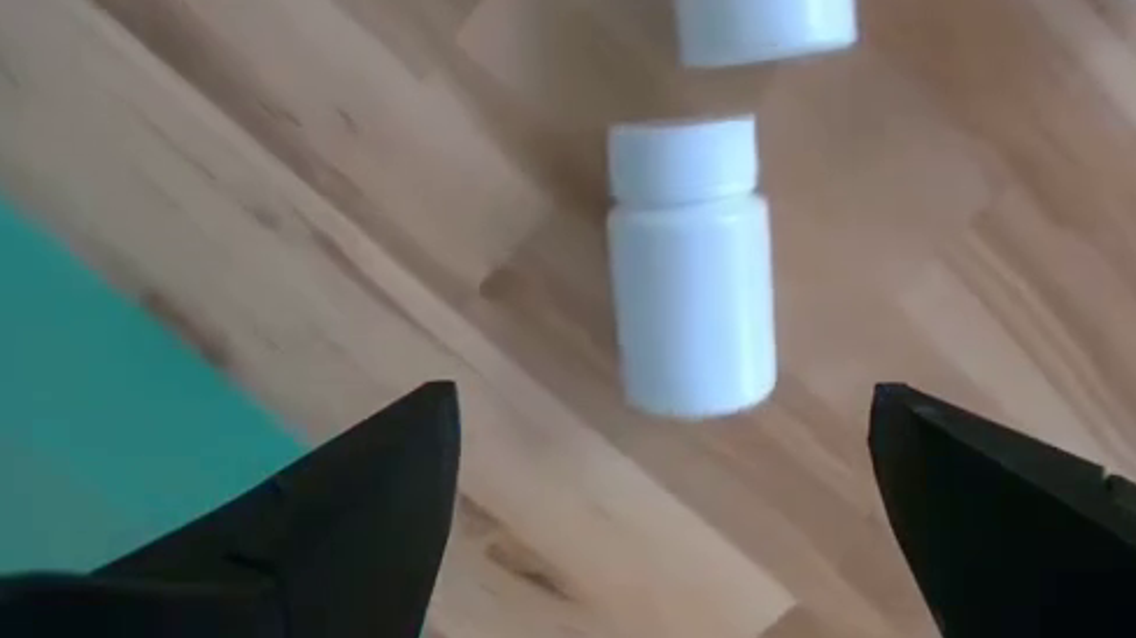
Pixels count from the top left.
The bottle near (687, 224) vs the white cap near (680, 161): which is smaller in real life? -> The white cap.
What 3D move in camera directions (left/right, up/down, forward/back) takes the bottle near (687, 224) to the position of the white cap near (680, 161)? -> 0.2 cm left, 1.4 cm up, 0.3 cm back.
